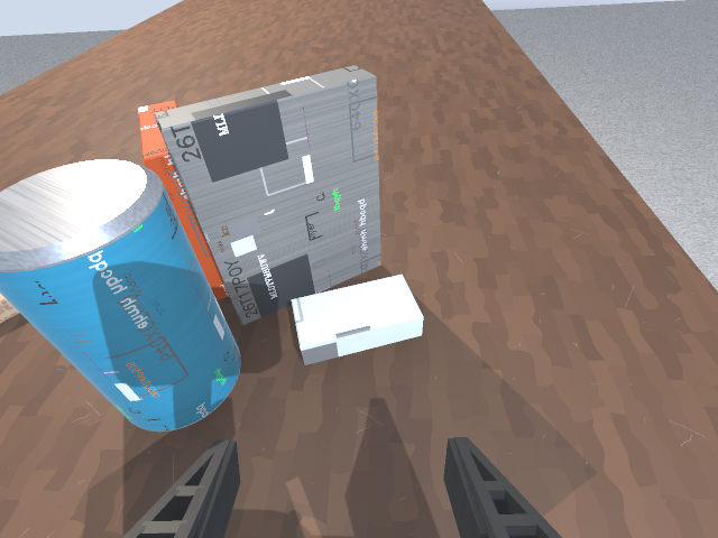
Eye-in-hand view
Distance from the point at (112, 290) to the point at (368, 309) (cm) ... 13.1
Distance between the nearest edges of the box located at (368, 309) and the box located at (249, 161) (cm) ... 1.2
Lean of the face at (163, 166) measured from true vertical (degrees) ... 0
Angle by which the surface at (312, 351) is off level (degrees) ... 90
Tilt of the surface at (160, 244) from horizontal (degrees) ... 90
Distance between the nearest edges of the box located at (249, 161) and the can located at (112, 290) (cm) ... 1.1
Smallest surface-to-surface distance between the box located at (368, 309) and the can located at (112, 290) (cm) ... 3.5
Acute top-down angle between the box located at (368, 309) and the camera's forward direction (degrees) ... 78
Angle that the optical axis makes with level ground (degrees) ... 44
